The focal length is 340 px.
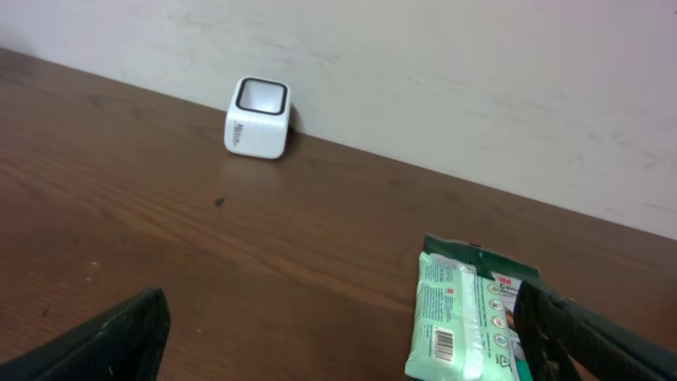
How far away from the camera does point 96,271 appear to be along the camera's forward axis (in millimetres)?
289

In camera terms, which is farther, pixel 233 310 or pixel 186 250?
pixel 186 250

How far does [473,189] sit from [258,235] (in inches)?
15.17

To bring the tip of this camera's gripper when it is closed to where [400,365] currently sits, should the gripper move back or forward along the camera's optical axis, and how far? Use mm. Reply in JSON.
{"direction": "forward", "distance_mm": 180}

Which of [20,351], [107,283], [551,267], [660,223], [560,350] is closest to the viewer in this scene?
[560,350]

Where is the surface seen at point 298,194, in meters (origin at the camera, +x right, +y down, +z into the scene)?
(-0.049, 0.007, 0.457)

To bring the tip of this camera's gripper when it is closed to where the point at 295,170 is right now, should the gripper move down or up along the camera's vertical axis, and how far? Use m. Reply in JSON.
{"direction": "up", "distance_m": 0.061}

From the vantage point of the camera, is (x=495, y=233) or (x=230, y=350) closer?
(x=230, y=350)

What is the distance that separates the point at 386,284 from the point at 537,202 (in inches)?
15.44

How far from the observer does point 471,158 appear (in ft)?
1.940

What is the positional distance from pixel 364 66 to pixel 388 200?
0.748 feet

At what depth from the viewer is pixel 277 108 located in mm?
514

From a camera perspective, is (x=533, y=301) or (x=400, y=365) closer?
(x=533, y=301)

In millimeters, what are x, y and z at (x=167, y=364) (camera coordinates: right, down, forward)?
(-117, 122, 237)

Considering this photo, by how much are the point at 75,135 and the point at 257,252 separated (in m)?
0.326

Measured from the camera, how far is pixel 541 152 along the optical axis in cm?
56.2

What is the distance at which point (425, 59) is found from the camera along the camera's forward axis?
0.534 meters

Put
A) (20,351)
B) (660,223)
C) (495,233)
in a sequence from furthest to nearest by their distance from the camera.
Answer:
1. (660,223)
2. (495,233)
3. (20,351)

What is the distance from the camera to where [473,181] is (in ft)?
2.001

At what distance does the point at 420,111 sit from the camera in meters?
0.574

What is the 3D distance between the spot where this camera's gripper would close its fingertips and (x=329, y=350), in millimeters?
201

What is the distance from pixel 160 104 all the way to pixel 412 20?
452 mm

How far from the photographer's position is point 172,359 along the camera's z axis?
24.1 cm

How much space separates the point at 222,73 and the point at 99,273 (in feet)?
1.418

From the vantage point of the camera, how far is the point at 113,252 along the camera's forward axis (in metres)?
0.309

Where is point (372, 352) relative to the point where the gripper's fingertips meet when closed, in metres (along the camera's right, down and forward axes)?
(0.031, 0.099, 0.184)

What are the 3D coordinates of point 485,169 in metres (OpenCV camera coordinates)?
(0.260, -0.033, 0.596)
